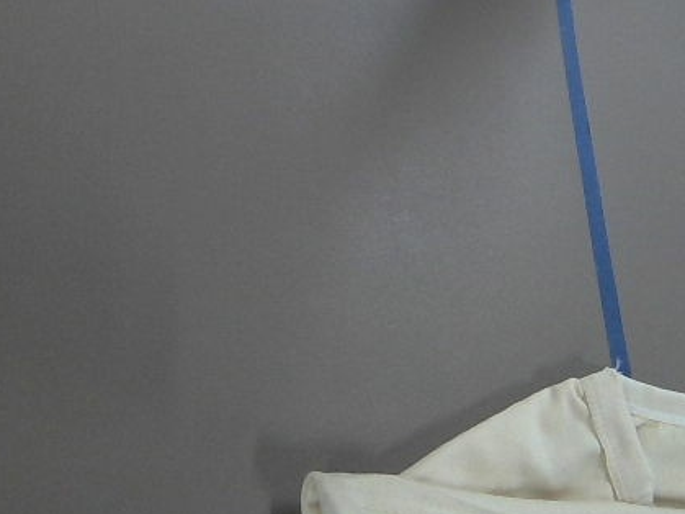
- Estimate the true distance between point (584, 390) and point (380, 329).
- 10.4 centimeters
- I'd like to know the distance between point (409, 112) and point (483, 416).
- 15.0 centimeters
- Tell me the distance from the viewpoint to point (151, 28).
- 34.1 centimeters
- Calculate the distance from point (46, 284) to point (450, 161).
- 19.2 centimeters
